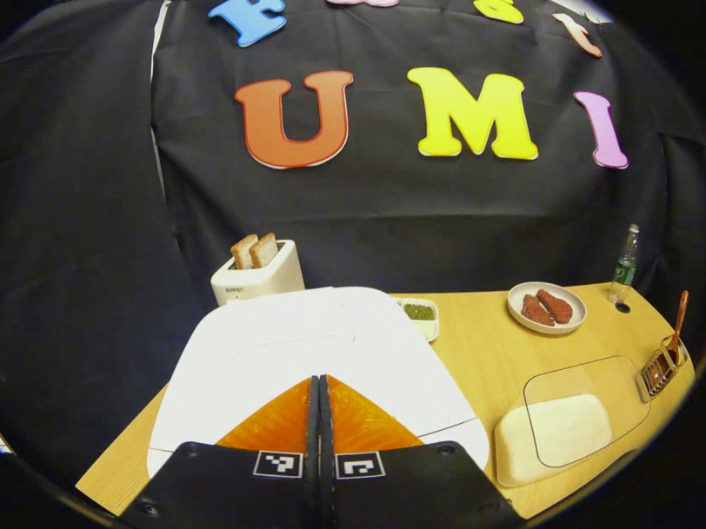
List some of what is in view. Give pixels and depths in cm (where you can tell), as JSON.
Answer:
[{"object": "rice cooker", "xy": [314, 359]}, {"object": "bench", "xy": [470, 350], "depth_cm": 44.8}]

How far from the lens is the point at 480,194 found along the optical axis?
0.66 meters

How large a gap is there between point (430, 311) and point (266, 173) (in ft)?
1.82

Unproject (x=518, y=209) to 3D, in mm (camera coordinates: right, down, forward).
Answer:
(466, -169, 662)

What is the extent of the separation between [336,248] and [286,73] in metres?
0.57

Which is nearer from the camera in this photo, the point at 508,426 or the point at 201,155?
the point at 508,426

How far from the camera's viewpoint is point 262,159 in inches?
25.50

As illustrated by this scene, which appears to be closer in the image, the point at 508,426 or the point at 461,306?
the point at 508,426

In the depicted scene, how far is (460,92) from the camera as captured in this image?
558 mm

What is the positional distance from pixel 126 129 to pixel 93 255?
0.41m

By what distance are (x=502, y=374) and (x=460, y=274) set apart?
0.42 meters

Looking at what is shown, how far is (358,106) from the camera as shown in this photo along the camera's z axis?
594 mm

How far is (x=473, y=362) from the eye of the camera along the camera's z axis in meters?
0.42

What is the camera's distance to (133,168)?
1.780 ft

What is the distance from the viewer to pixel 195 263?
0.76 metres

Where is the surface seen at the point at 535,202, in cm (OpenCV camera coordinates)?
(52.2, -19.3, 64.7)

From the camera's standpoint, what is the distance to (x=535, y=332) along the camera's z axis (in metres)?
0.46
